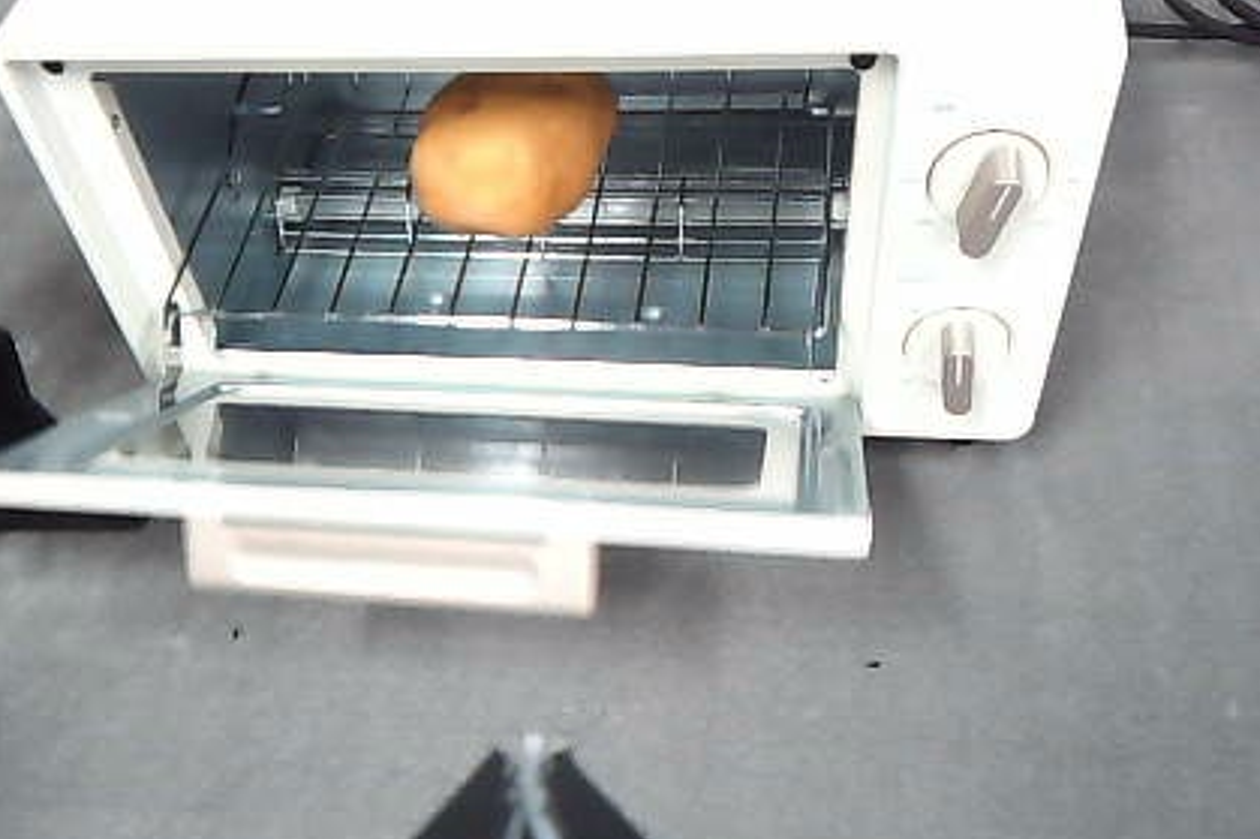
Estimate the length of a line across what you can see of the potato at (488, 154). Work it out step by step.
Physical size ≈ 7.0 cm
Endpoints: (410, 154), (605, 154)
Size in pixels = 605 - 410 = 195 px
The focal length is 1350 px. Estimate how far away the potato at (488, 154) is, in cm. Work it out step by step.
Distance from the camera = focal length · physical size / size in pixels = 1350 · 7.0 / 195 = 48.5 cm
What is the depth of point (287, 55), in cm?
44.0
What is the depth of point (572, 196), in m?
0.489
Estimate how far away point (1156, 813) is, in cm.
46.3
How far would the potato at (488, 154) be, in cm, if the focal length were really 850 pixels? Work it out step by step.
Distance from the camera = focal length · physical size / size in pixels = 850 · 7.0 / 195 = 30.5 cm
